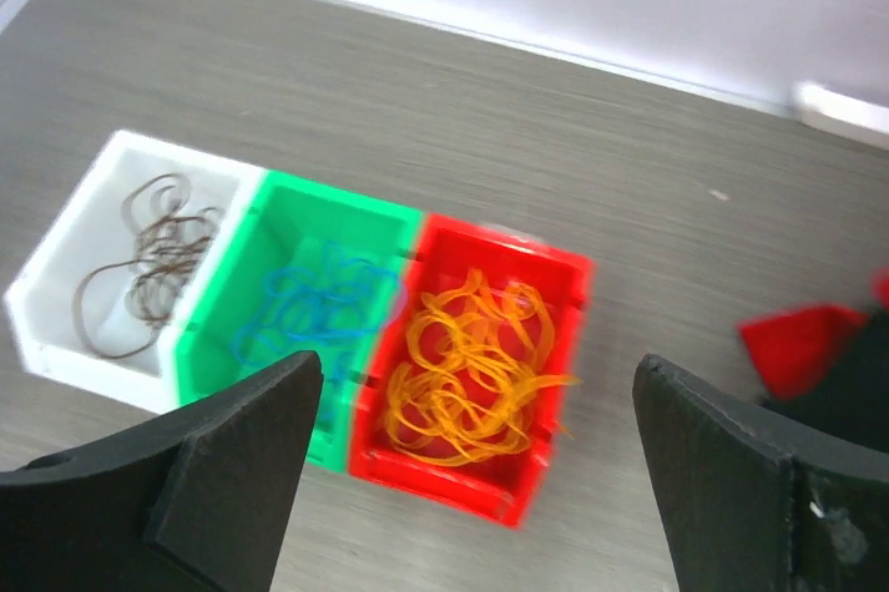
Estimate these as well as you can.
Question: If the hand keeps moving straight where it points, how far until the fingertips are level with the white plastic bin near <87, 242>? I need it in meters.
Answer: 0.196

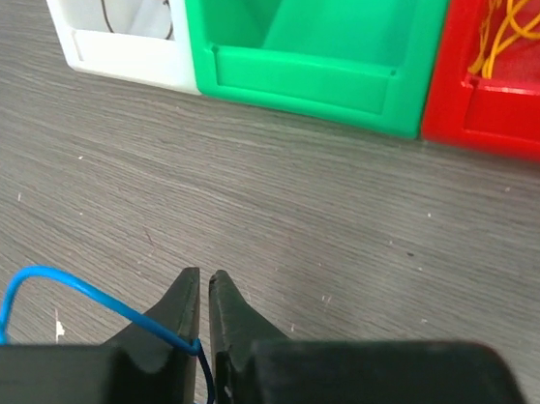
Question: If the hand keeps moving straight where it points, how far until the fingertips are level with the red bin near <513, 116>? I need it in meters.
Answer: 0.047

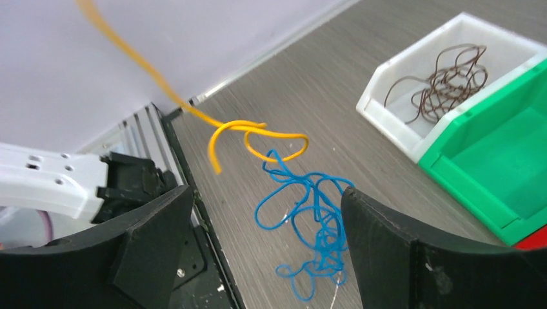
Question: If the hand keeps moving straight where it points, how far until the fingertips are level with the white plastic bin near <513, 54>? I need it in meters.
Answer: 0.227

